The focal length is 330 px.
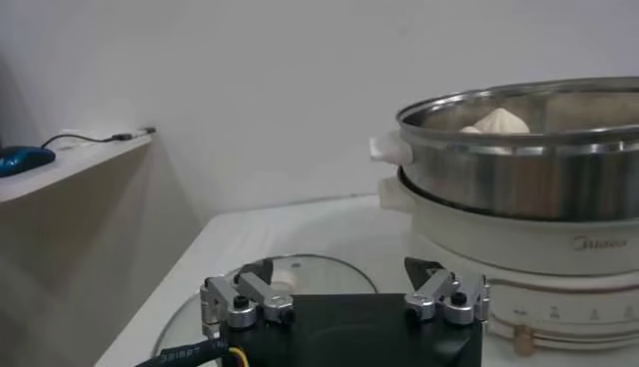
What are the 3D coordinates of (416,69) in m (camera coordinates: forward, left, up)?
(0.642, -0.185, 0.230)

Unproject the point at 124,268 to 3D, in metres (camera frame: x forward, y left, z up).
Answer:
(0.849, 0.517, -0.214)

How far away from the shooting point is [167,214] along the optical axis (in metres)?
0.786

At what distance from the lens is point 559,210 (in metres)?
0.258

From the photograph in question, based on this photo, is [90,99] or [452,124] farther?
[90,99]

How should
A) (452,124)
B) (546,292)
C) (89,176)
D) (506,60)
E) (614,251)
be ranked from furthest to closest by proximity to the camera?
(89,176) → (506,60) → (452,124) → (546,292) → (614,251)

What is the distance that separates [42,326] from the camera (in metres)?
0.936

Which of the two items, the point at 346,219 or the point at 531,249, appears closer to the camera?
the point at 531,249

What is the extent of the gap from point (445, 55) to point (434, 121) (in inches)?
9.69

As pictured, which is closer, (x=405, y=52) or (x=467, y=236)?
(x=467, y=236)

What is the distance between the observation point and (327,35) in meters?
0.630

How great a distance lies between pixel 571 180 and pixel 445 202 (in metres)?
0.103

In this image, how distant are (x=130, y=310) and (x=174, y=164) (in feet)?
1.534

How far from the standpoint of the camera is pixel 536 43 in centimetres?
61.0

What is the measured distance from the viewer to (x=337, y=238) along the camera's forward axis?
0.584m

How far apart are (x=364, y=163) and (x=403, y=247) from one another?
0.806 feet

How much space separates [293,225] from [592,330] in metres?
0.475

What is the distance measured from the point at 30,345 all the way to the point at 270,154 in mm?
959

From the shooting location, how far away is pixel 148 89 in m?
0.686

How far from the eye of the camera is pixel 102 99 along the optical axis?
699 mm

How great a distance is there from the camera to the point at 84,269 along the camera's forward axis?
857 millimetres

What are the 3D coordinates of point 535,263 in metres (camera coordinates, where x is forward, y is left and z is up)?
(0.286, -0.187, -0.068)

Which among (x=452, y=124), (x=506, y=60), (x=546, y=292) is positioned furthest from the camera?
(x=506, y=60)
